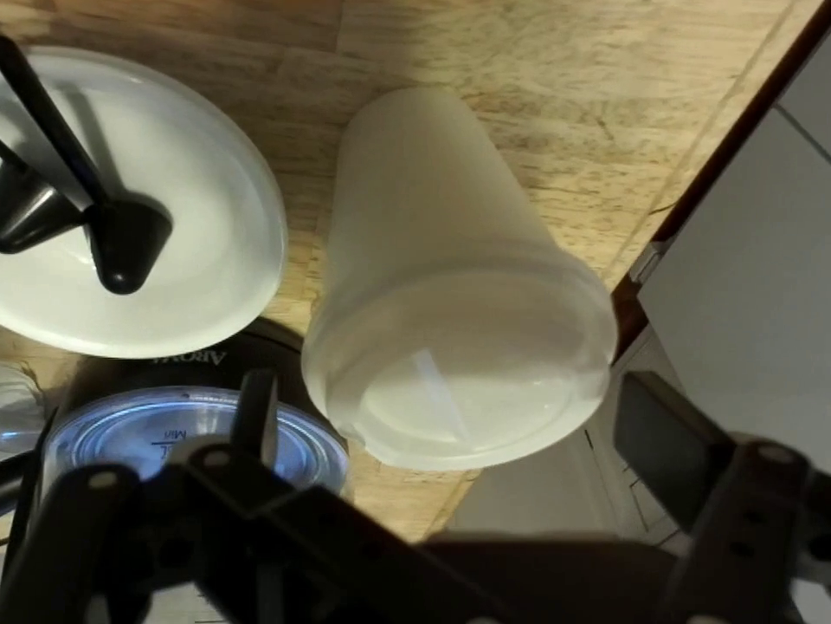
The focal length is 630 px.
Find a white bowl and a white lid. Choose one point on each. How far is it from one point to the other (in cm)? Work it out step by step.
White bowl: at (158, 137), depth ~ 23.9 cm
White lid: at (459, 365), depth ~ 14.5 cm
Difference in the image plane ~ 12.3 cm
Depth difference = 23.9 - 14.5 = 9.4 cm
Total distance = sqrt(difference in the image plane**2 + depth difference**2) = sqrt(12.3**2 + 9.4**2) = 15.5 cm
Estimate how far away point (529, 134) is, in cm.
25.9
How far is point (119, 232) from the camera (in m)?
0.258
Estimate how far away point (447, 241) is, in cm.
15.3
